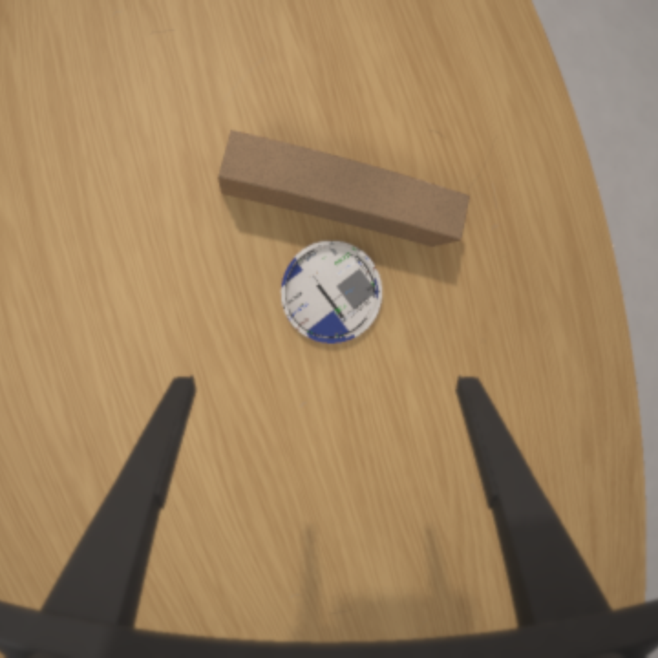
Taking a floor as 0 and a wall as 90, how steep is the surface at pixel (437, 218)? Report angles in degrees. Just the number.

0

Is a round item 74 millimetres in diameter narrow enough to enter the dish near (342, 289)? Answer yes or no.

No.

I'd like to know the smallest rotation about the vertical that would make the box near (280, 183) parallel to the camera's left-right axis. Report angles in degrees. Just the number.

13

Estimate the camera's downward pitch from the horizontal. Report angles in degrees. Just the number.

79

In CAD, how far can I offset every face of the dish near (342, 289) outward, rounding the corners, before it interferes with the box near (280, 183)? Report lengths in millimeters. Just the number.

12

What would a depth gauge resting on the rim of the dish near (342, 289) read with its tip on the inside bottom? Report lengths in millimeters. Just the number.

7

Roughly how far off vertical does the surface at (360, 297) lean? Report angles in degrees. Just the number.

89

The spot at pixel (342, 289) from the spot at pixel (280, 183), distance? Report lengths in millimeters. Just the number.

73

